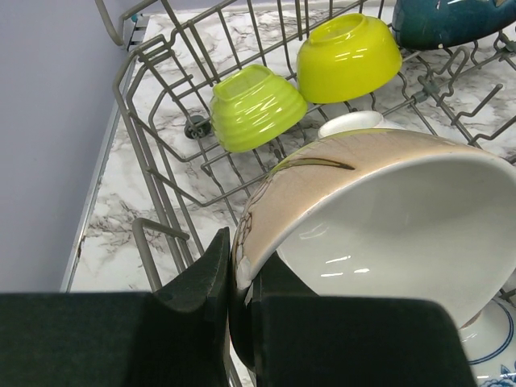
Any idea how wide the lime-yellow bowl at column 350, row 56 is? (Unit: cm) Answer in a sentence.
The real-world width of the lime-yellow bowl at column 350, row 56 is close to 9.9 centimeters.
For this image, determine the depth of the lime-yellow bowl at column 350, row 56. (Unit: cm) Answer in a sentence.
The estimated depth of the lime-yellow bowl at column 350, row 56 from the camera is 29.9 centimeters.
